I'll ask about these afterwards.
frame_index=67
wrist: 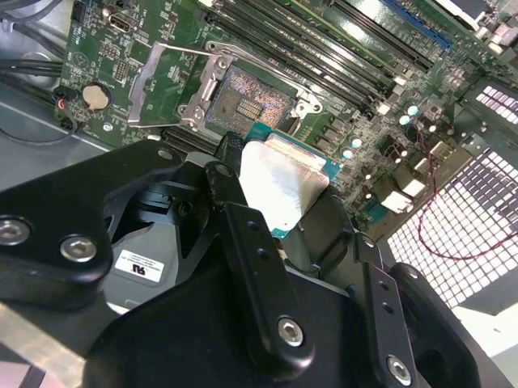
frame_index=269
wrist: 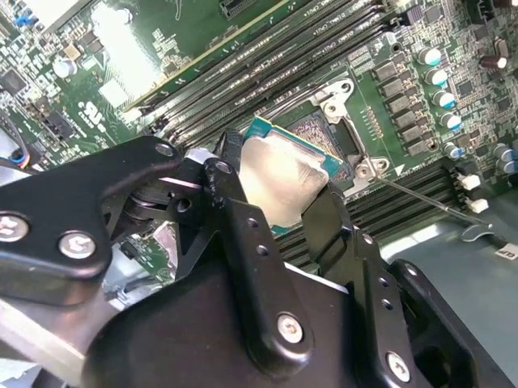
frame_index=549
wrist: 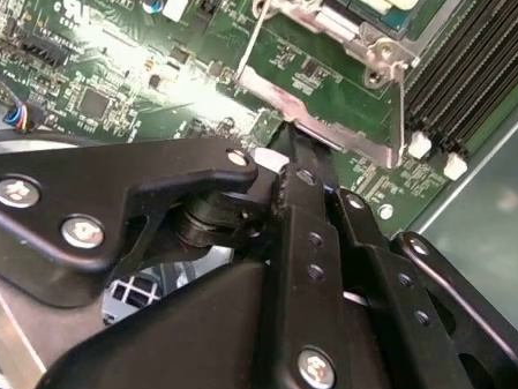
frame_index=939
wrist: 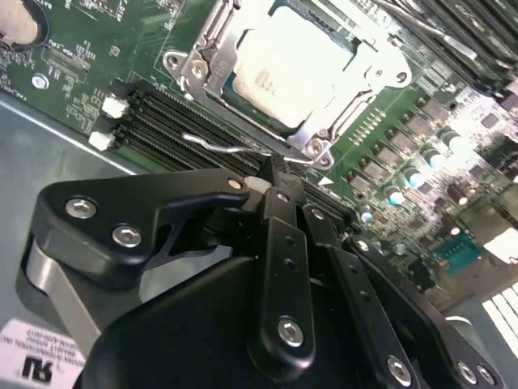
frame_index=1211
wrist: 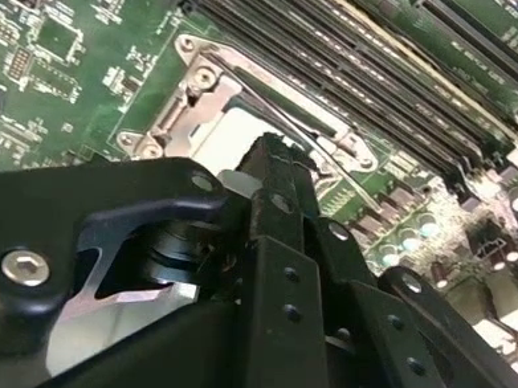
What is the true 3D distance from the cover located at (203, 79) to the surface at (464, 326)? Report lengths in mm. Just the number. 142
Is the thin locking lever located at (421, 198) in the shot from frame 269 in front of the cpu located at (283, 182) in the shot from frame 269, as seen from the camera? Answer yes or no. No.
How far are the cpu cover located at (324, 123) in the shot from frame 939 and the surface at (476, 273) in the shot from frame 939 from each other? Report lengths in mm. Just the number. 133
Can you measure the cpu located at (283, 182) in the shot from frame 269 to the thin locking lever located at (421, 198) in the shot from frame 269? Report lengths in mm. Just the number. 114
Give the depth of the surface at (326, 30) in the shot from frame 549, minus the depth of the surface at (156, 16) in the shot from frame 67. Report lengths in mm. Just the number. -45
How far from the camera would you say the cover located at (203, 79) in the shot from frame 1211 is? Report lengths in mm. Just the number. 212
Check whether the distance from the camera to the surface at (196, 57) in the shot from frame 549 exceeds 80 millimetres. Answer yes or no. Yes.
